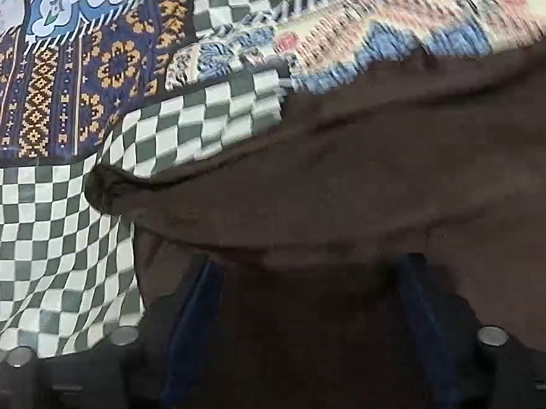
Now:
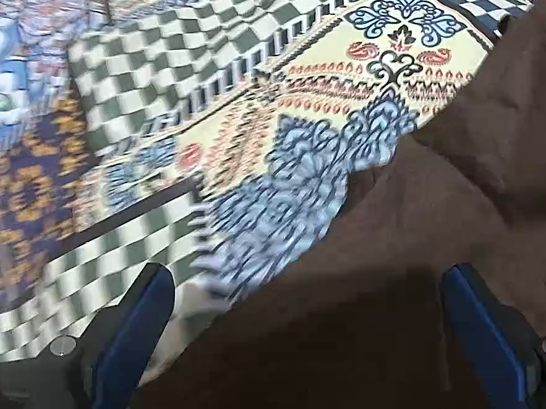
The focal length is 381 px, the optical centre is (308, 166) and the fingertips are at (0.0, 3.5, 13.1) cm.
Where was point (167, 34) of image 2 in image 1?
out of view
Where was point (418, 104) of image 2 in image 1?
[494, 31]
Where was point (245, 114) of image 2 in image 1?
[341, 17]
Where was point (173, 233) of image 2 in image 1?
[258, 98]
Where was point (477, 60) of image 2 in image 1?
out of view
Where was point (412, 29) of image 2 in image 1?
out of view
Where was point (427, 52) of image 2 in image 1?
out of view
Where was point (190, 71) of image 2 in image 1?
out of view
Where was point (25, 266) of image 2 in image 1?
[97, 126]
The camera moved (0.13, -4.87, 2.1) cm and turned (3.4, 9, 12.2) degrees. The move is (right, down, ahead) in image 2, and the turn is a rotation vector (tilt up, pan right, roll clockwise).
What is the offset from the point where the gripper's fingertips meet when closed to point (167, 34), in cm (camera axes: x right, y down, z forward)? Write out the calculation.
Same point in image 1: out of view, so can't triangulate
Depth ≈ 24.7 cm
Right of the camera ≈ -10.1 cm
Down from the camera ≈ -9.4 cm
Offset = (right, down, depth) − fingertips = (-10.1, -9.4, 24.7) − (0.0, 3.5, 13.1) = (-10.1, -12.9, 11.6) cm
Between the fingers? no
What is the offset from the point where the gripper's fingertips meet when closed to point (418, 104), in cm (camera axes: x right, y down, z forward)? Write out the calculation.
Same point in image 1: (494, 31)
Lens distortion: too large to triangulate
Depth ≈ 17.3 cm
Right of the camera ≈ 5.2 cm
Down from the camera ≈ -2.9 cm
Offset = (right, down, depth) − fingertips = (5.2, -2.9, 17.3) − (0.0, 3.5, 13.1) = (5.2, -6.4, 4.2) cm
Between the fingers? no
